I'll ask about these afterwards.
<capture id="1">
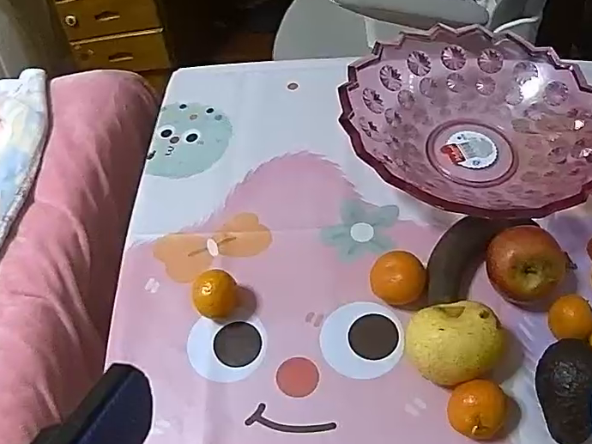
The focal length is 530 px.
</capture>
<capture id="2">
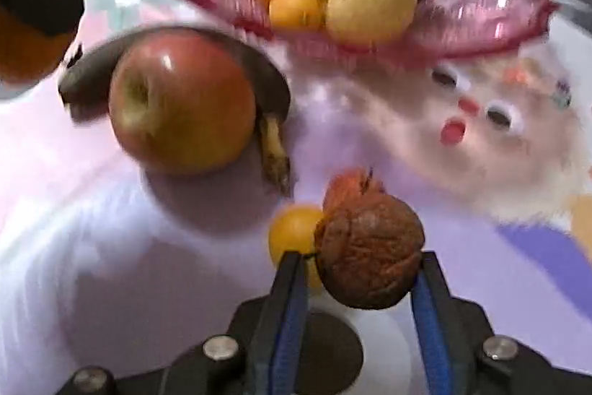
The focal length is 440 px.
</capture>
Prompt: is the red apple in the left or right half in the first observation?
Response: right

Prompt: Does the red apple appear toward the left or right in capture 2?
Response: left

